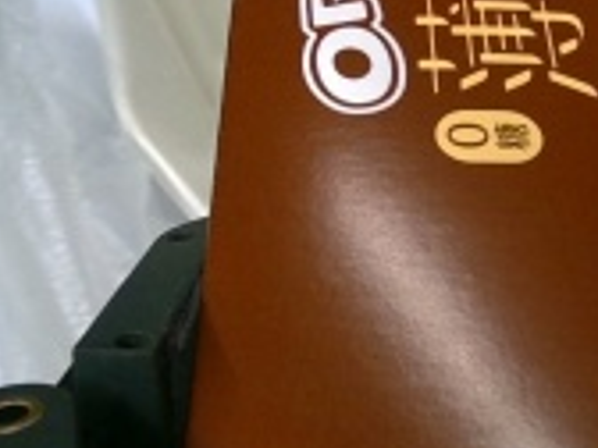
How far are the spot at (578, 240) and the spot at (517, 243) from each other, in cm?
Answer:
Somewhere around 0.7 cm.
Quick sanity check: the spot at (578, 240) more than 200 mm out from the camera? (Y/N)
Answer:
N.
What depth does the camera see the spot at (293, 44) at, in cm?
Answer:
Approximately 10.0 cm.
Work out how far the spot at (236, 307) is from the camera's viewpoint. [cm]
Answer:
Its depth is about 8.3 cm.
